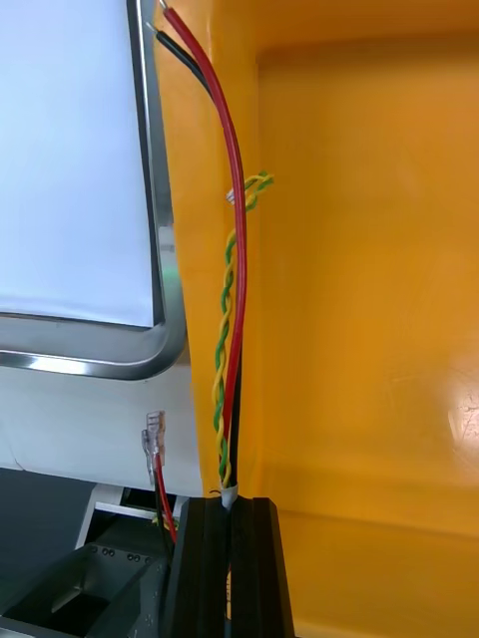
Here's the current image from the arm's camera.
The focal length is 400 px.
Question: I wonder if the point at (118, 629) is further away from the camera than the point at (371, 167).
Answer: Yes

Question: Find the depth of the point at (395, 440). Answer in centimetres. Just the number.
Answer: 22.4

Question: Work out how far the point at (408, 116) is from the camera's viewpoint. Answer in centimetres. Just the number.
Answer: 15.6

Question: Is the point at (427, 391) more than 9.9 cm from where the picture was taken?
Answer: Yes

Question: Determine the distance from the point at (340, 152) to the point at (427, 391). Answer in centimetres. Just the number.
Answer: 13.0

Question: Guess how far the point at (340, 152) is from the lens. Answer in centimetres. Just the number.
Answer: 16.6

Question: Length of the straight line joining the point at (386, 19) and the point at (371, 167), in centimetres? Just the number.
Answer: 5.1

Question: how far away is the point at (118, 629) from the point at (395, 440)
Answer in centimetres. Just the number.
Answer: 32.5

